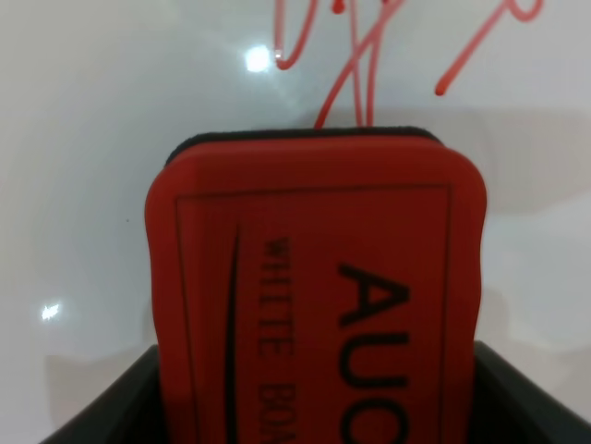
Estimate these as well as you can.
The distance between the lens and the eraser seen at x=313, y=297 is 0.088 m.
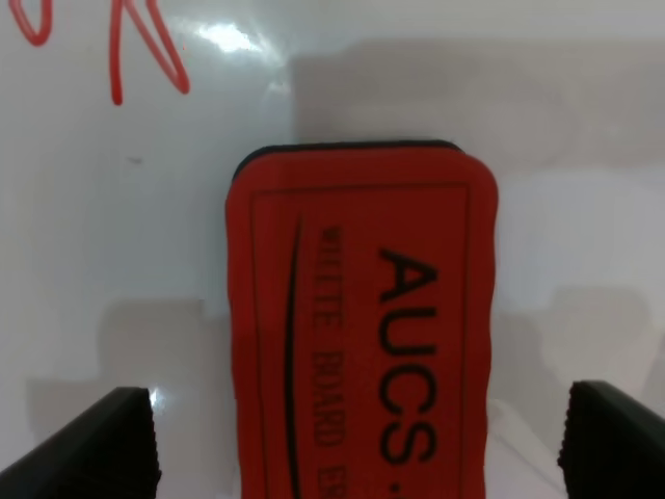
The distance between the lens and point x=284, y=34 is 0.138 m.
